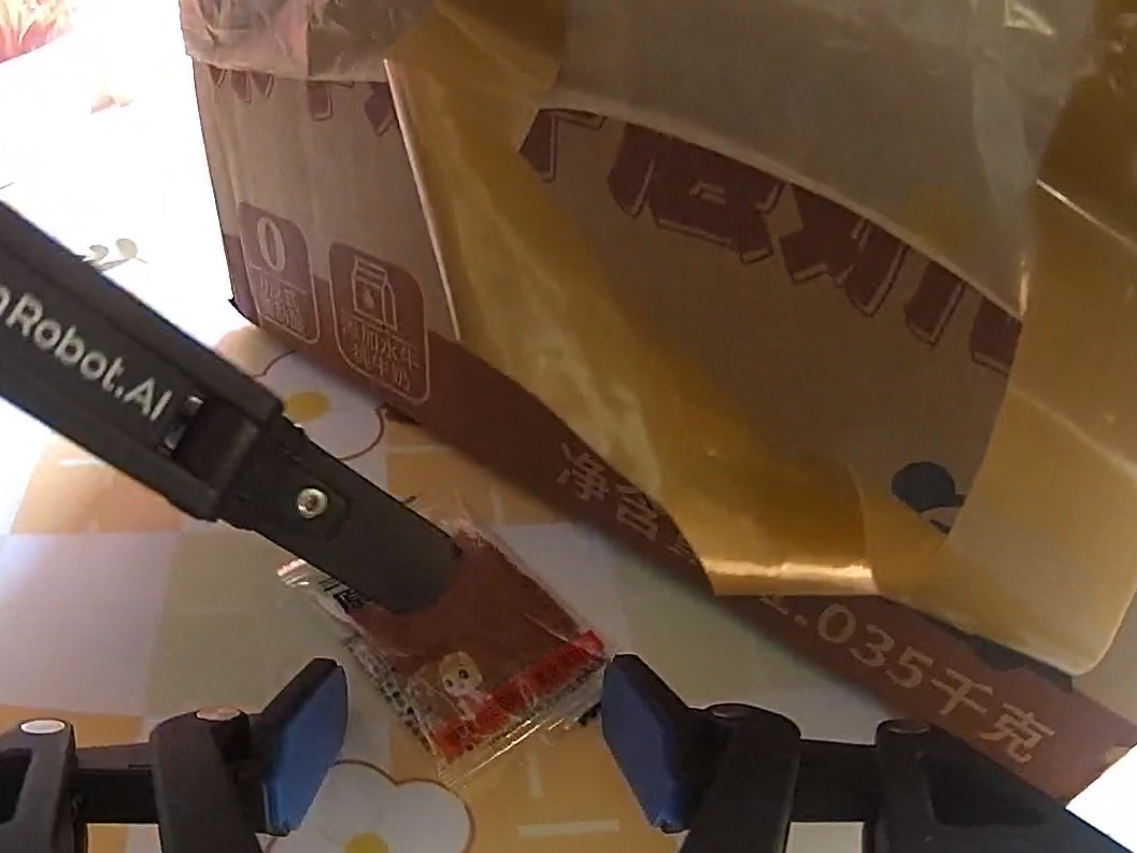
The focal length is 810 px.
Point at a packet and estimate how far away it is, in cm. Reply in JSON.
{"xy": [494, 663], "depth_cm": 16.0}
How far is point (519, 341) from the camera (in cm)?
8.9
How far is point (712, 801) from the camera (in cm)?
7.3
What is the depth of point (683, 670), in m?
0.172
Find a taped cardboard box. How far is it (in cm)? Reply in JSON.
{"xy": [852, 346], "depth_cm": 12.0}
